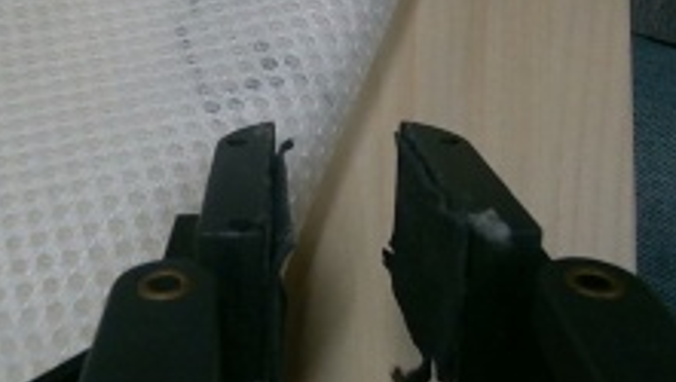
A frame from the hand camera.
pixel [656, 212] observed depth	7.5 in
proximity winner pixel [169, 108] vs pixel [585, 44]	pixel [169, 108]
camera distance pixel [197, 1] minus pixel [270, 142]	1.8 in
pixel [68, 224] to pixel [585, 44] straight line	4.5 in
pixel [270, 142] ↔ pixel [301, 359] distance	1.8 in
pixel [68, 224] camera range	4.3 in
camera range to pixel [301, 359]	4.8 in
